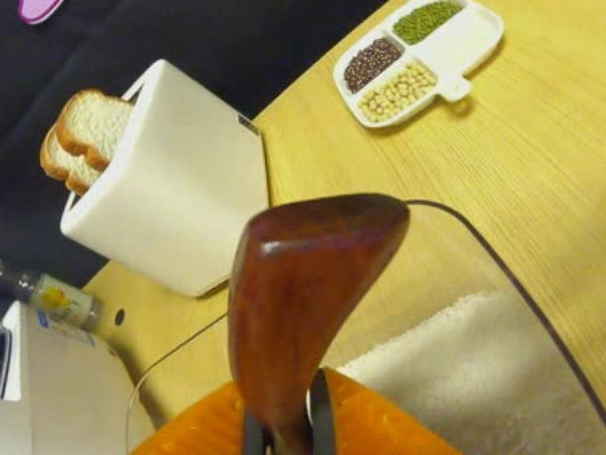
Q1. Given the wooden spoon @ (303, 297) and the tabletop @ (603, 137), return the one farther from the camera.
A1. Probably the tabletop.

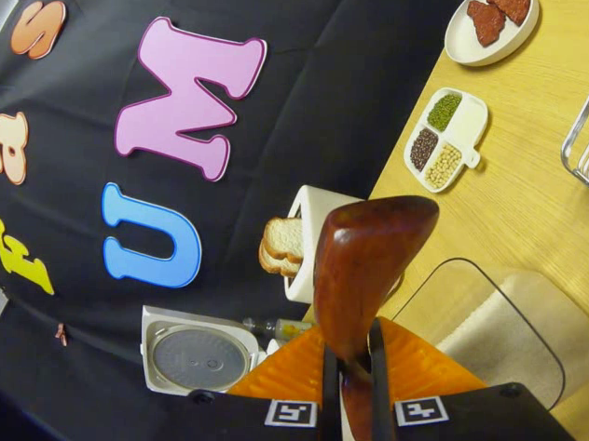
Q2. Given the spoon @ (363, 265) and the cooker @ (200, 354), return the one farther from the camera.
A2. Probably the cooker.

